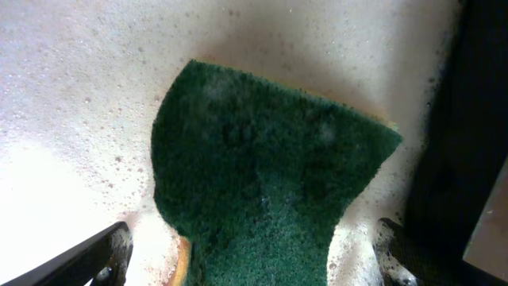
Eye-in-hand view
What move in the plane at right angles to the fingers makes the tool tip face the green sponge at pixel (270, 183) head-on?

right: 0.2 inches, then up: 1.0 inches

